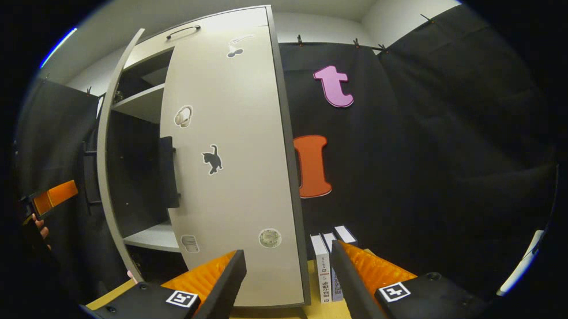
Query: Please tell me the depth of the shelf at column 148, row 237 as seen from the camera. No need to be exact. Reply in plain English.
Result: Maybe 0.40 metres.
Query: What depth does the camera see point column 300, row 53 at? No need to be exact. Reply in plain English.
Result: I'd estimate 0.90 metres.
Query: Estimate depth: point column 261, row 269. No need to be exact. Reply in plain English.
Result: 0.31 metres.
